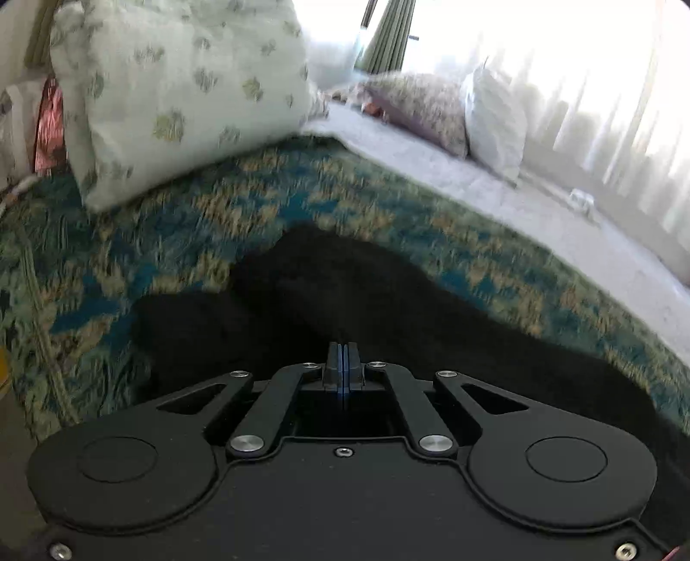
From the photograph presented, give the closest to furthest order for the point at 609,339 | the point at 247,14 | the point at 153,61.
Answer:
the point at 153,61, the point at 609,339, the point at 247,14

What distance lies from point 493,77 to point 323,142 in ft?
2.086

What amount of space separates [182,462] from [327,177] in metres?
0.471

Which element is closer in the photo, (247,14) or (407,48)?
(247,14)

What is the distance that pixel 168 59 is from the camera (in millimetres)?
292

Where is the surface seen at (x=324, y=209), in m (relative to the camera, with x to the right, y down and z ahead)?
(-0.024, -0.077, 0.400)

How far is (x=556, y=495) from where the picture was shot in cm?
3.7

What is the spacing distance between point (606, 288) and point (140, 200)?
31.58 inches

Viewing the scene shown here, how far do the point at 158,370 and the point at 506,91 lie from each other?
3.689 ft

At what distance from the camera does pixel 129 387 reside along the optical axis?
157 millimetres

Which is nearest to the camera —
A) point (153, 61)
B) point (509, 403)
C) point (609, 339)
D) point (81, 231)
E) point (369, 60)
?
point (509, 403)

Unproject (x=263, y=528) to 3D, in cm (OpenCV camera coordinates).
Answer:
(-1.2, 4.0, 3.7)

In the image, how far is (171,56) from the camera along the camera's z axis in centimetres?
29.6

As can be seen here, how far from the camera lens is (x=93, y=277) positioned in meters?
0.199

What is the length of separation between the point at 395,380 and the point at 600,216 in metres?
1.586

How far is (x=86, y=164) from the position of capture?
10.24 inches

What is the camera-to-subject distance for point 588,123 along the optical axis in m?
1.108

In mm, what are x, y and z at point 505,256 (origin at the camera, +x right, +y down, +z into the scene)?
(241, -21, 438)

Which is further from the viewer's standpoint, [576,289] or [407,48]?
[407,48]

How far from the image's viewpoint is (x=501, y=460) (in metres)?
0.050

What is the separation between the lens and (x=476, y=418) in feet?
0.217

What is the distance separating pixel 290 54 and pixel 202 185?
0.315 meters
